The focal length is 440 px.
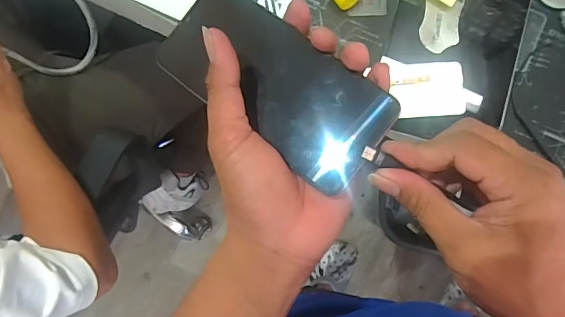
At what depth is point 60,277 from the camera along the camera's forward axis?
574mm

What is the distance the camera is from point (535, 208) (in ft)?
0.69

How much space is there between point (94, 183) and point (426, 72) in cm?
52.0

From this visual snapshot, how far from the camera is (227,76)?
0.836ft

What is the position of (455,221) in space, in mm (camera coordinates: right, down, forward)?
(94, 34, 230)

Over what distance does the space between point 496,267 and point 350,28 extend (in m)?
0.45

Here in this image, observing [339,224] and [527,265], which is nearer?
[527,265]

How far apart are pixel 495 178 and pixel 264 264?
5.51 inches

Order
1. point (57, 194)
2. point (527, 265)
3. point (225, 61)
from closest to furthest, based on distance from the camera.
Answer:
point (527, 265) → point (225, 61) → point (57, 194)

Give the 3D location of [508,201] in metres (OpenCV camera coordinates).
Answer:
(0.118, 0.022, 0.218)

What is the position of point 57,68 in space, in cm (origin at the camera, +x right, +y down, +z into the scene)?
(-40.2, -16.3, 82.1)

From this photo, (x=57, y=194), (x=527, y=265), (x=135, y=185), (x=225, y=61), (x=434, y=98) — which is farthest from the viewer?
(x=135, y=185)

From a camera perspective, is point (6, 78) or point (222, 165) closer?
point (222, 165)

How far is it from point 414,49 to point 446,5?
72mm

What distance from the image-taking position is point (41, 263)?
569 millimetres

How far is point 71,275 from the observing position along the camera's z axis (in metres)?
0.59

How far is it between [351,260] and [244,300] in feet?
3.36

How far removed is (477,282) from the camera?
226 millimetres

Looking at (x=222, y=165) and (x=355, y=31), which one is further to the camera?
(x=355, y=31)

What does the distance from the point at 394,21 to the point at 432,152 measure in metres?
0.40

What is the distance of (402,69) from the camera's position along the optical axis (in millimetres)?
566

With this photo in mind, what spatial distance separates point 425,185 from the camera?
9.61 inches

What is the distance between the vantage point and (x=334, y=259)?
1236 mm
